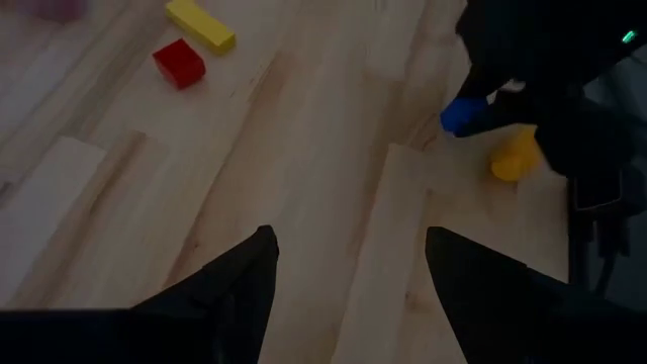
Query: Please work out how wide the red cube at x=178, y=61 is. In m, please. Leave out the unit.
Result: 0.036
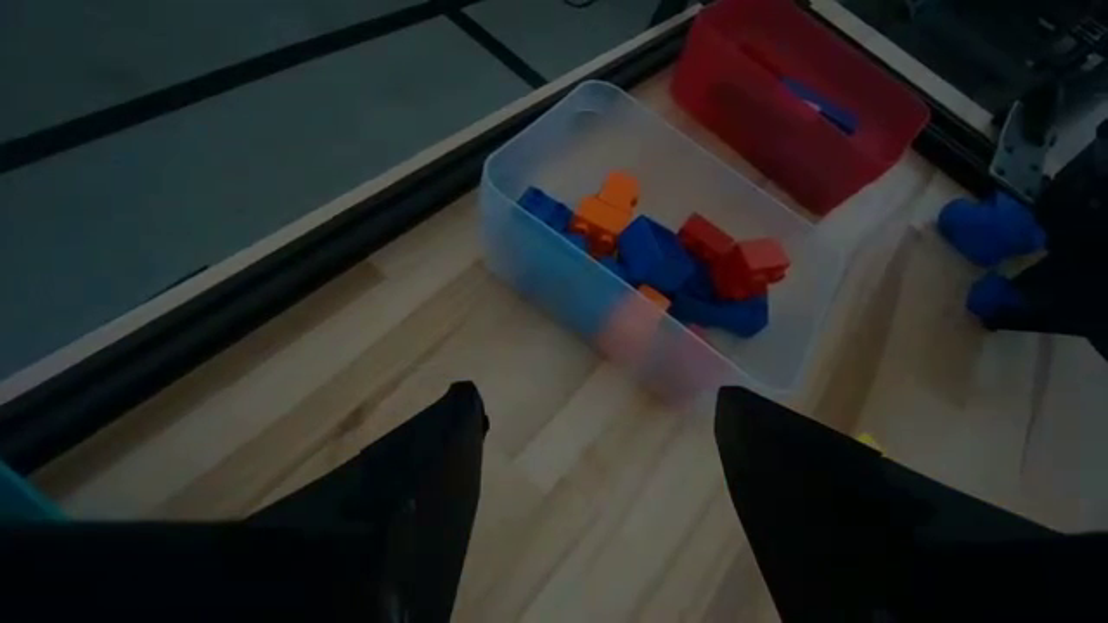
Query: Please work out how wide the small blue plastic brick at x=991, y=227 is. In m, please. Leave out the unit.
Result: 0.052
